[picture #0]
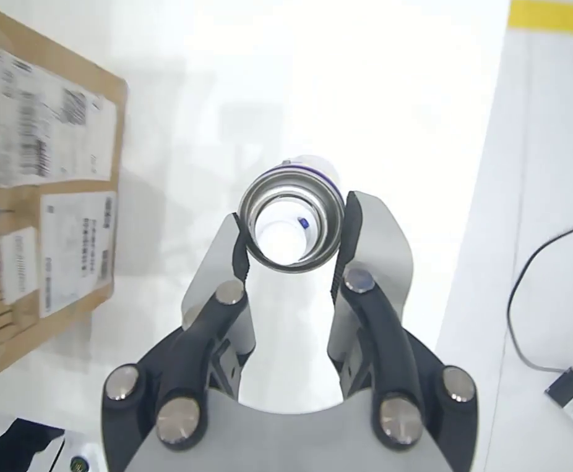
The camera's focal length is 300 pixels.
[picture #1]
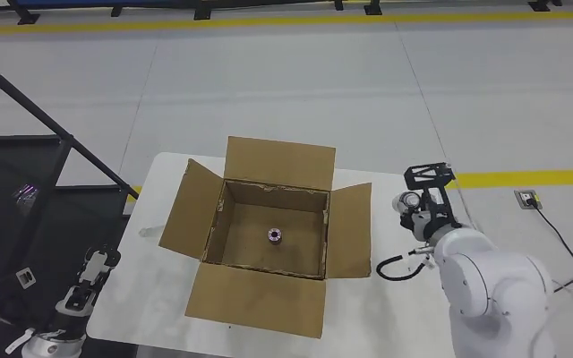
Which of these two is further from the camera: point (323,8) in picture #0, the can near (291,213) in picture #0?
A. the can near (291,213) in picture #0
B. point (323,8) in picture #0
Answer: B
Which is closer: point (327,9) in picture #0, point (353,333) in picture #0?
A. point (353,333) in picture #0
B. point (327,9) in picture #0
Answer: A
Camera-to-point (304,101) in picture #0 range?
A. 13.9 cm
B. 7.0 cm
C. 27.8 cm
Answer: C
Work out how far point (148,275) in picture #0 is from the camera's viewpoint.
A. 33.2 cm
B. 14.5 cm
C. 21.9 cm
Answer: A
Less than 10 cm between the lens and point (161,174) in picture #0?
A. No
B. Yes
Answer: A
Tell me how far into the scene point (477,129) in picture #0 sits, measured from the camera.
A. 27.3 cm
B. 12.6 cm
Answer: A
